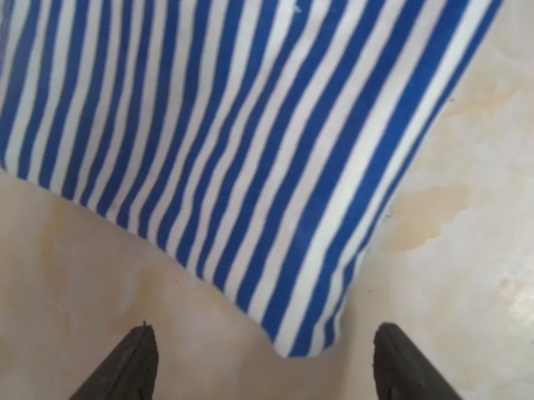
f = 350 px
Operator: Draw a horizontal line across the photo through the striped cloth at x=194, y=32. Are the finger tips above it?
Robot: No.
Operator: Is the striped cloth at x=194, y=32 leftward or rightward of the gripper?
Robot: Left.
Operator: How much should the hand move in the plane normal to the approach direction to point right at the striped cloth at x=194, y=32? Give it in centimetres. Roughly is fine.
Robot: 2cm to the left, 7cm up.
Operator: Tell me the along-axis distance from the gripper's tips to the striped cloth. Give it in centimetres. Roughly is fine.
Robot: 6cm.
